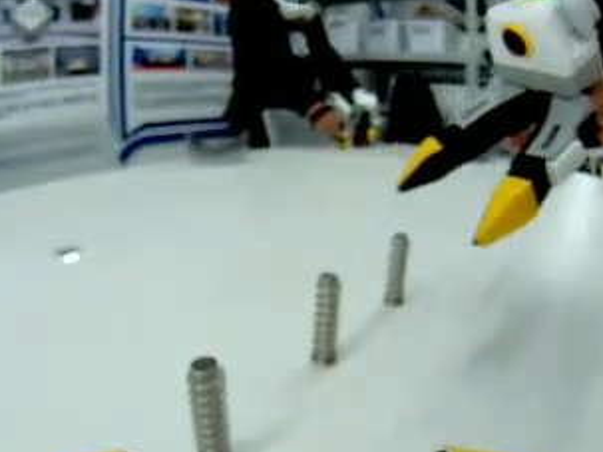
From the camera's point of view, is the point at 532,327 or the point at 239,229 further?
the point at 239,229

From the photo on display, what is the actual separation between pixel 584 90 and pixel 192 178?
0.774 m

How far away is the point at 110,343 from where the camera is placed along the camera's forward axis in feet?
0.850

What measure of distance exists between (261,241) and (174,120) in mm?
2136

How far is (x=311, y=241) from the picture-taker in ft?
1.564

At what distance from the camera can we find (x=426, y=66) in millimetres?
2459

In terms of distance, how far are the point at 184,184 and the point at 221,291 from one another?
1.663ft

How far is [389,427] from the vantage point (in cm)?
19.5

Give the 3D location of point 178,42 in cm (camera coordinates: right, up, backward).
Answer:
(-71.8, 110.8, -228.7)

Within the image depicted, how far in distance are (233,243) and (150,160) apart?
6.744 feet

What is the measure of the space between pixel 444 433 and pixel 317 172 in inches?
32.06

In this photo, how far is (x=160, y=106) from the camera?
2.295 metres

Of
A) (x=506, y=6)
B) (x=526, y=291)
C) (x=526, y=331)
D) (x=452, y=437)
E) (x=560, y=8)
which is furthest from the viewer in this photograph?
(x=526, y=291)

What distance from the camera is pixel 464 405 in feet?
0.687

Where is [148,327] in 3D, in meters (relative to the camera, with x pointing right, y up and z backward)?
(-0.110, -0.072, -0.284)

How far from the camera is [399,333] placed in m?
0.288

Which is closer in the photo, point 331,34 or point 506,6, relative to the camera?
point 506,6

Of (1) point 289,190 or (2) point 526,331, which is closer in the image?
(2) point 526,331

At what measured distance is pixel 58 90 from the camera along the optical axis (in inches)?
71.59

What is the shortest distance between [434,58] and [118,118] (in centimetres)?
183.7

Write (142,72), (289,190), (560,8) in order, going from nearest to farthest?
(560,8), (289,190), (142,72)

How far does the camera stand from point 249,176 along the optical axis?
892 mm

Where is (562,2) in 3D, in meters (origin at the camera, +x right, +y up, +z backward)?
(0.172, 0.150, -0.211)
